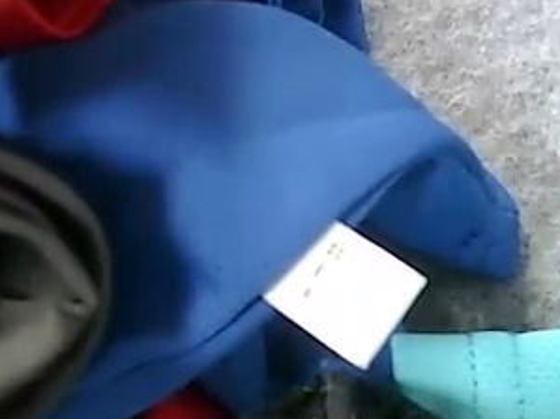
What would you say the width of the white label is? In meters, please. 0.015 m
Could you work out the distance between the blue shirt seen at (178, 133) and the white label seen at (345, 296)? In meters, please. 0.032 m
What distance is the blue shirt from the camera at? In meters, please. 0.115 m
